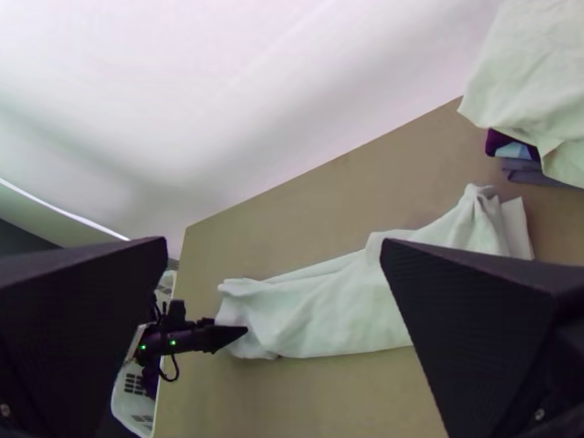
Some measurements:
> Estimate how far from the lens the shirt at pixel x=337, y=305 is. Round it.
49 centimeters
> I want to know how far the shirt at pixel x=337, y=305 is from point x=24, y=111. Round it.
79 centimeters
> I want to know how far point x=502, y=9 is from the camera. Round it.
31 centimeters
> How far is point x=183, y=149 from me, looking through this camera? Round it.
72 centimeters
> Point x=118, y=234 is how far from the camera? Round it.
125 centimeters
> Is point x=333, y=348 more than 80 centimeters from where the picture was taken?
nope
